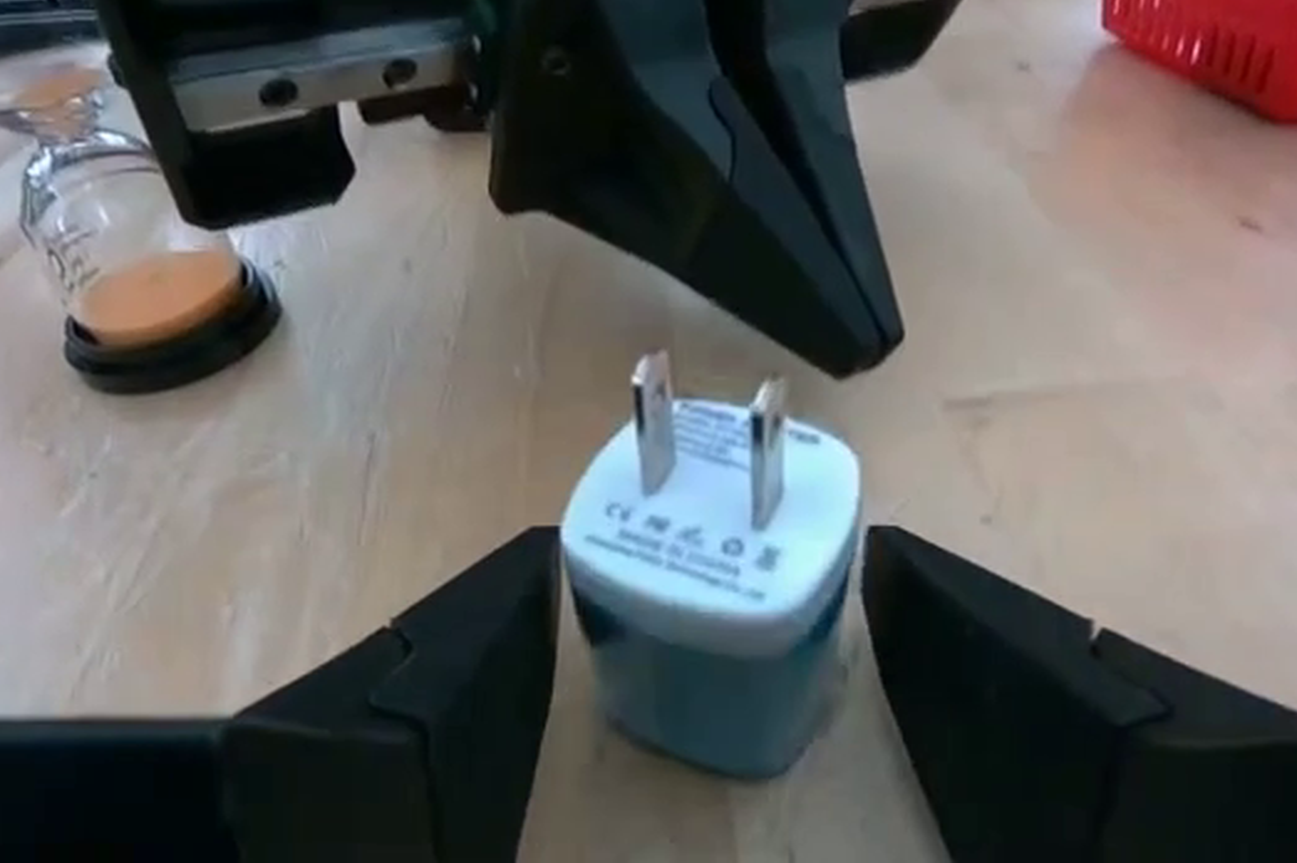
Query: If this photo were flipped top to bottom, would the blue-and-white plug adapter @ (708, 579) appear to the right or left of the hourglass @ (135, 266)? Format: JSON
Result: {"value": "right"}
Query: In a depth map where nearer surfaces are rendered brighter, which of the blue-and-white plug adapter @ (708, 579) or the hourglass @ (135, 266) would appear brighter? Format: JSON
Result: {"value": "the blue-and-white plug adapter"}
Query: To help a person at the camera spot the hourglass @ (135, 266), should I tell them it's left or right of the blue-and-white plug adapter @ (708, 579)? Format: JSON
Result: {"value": "left"}
